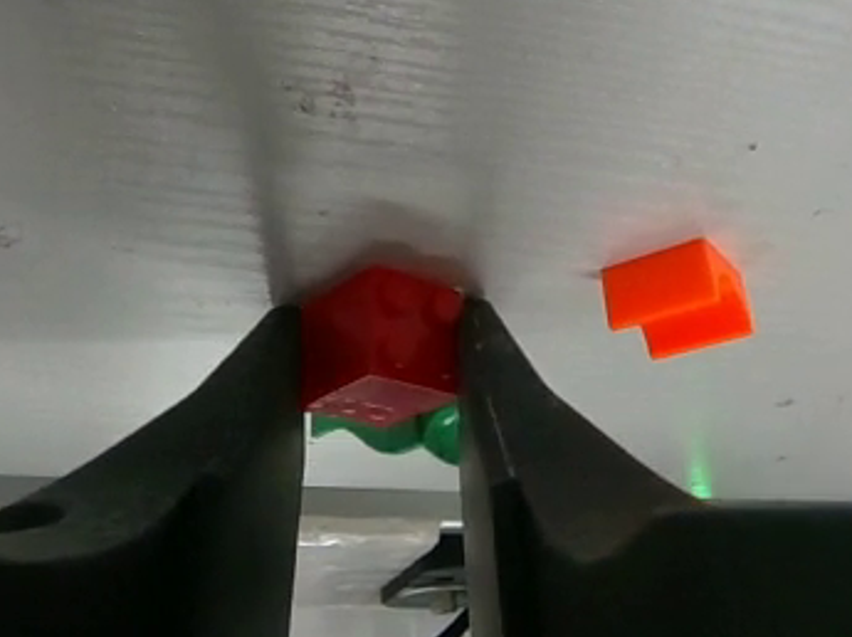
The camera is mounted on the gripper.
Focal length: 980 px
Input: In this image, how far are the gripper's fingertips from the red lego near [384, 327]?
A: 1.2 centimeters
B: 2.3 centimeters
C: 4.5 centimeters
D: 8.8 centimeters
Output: A: 1.2 centimeters
